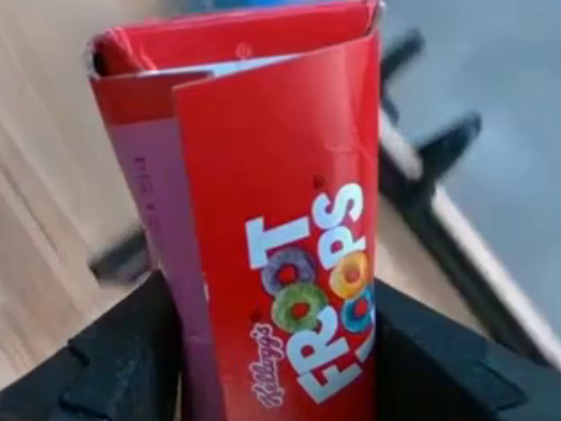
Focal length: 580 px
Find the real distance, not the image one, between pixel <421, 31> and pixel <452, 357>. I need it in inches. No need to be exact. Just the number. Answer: 59
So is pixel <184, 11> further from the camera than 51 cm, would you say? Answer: No
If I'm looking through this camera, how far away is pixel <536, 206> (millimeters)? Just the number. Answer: 1462
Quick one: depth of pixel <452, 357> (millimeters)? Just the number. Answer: 73
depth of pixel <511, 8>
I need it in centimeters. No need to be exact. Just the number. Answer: 153
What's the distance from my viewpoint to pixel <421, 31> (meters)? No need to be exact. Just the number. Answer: 1.47
